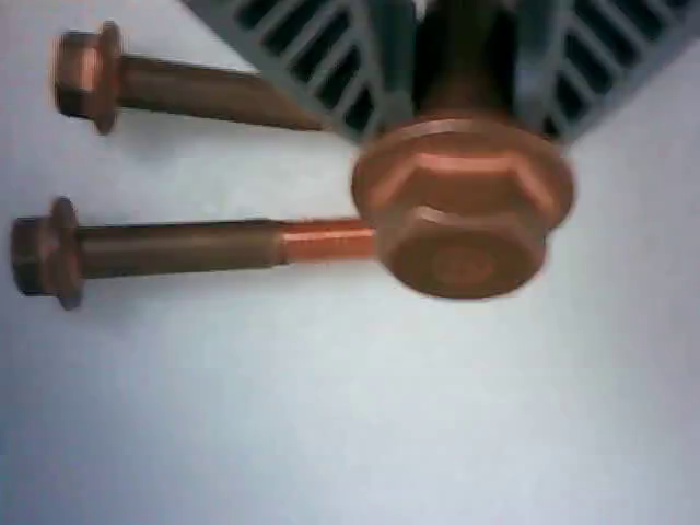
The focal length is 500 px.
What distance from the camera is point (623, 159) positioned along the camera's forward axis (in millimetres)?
204

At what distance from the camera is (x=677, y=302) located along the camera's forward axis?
20.4 cm

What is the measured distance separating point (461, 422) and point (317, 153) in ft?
0.42

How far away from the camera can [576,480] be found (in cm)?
20.8

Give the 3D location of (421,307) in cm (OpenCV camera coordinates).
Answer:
(3.5, 2.2, 21.1)

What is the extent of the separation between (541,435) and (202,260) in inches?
6.14

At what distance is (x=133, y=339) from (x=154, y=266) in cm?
4.9

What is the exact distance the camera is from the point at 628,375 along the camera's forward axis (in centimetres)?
20.6

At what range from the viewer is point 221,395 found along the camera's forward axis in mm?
217

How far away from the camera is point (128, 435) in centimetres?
21.9

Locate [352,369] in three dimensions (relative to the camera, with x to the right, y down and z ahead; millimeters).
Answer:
(6, 48, 213)

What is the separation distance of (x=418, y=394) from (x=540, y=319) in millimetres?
60

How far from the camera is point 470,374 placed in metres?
0.21

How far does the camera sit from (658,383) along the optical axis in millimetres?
205
